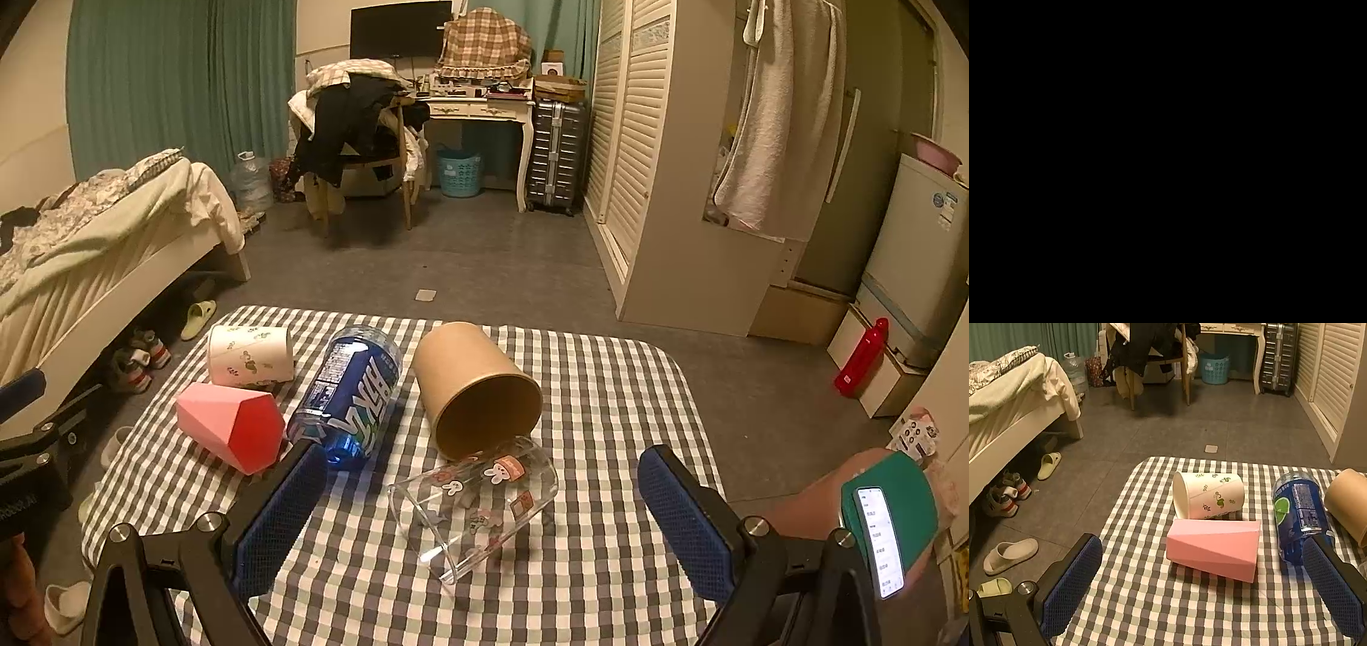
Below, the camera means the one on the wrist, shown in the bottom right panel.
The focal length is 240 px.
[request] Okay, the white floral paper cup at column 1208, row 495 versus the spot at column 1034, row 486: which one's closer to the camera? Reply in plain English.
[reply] The white floral paper cup at column 1208, row 495 is closer.
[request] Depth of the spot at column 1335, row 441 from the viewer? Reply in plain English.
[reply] Close to 115.2 cm.
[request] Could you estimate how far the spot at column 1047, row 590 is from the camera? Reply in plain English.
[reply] Close to 7.2 cm.
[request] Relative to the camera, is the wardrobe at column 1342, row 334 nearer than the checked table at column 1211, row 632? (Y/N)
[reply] N
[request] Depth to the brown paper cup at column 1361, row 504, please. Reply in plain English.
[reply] Maybe 22.8 cm.
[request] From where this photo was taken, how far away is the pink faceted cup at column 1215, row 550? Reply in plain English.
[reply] It's about 22.9 cm away.
